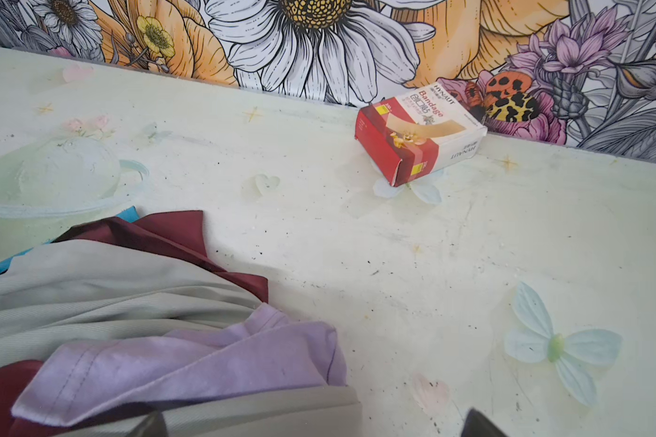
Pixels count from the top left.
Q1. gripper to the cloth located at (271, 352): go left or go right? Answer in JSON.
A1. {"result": "left"}

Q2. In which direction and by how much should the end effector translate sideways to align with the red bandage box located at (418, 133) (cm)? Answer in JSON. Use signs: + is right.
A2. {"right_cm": 13.8}

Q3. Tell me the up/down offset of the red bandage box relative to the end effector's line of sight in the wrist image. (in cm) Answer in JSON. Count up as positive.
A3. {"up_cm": 2.9}

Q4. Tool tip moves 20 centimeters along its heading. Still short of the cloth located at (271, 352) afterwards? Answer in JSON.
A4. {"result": false}

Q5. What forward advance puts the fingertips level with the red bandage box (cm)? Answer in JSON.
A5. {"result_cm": 35.9}

